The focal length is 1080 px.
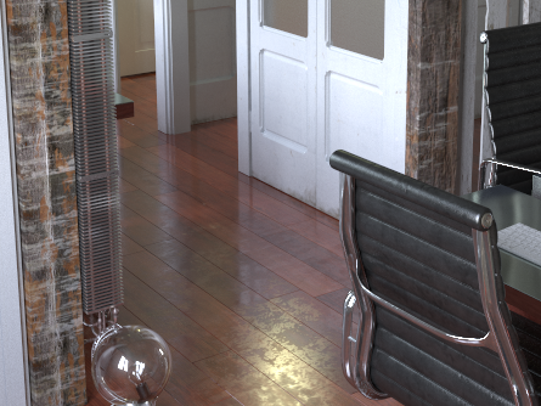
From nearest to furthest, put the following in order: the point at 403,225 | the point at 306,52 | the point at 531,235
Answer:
the point at 403,225
the point at 531,235
the point at 306,52

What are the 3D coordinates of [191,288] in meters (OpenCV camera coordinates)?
(-0.28, 0.30, 3.96)

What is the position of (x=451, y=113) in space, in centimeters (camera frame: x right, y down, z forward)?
(61, -30, 362)

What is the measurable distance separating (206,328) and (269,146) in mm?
1400

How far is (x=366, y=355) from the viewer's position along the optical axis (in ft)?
7.84

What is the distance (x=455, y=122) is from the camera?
3637 mm

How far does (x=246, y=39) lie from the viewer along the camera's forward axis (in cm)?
485

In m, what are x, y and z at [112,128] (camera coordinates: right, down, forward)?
(-0.44, -0.21, 3.02)

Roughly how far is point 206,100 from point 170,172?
2.74ft

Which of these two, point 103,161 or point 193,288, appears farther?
point 193,288

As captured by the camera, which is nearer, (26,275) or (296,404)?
(26,275)

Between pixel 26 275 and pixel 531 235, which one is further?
pixel 26 275

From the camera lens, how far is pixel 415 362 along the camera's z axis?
2.28 metres

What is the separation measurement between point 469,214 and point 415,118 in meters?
1.74

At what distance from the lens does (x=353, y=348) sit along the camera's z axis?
353cm

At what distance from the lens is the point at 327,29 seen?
434cm

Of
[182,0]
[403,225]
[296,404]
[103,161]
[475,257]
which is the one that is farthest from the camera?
[182,0]

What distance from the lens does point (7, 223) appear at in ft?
9.69

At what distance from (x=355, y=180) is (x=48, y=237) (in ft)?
3.83

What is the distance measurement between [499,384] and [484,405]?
0.24 feet

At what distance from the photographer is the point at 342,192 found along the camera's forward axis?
2175 millimetres

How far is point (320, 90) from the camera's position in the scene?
4463 millimetres

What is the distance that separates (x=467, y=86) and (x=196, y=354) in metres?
1.27
